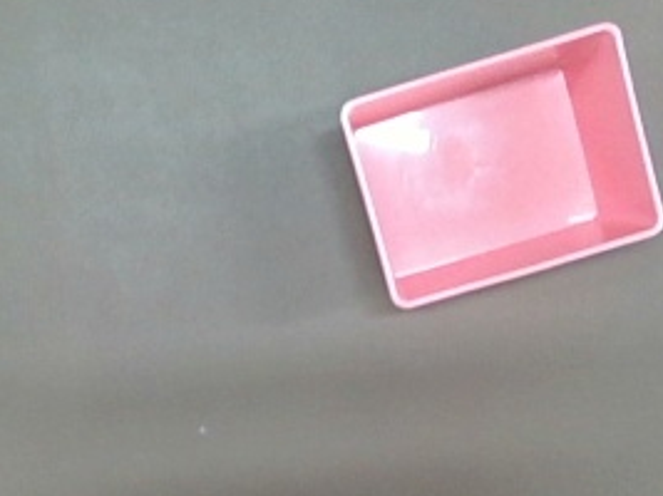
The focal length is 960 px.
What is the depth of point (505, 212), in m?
0.55
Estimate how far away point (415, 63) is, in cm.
54.4
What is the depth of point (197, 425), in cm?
57.5
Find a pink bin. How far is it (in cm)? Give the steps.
Position in the image: (502, 167)
Endpoints: (369, 206), (641, 126)
Apparent size = √((641 − 369)² + (206 − 126)²) = 284 px
Physical size ≈ 14.9 cm
Depth = focal length × physical size ÷ apparent size = 960 × 14.9 ÷ 284 = 50.4 cm
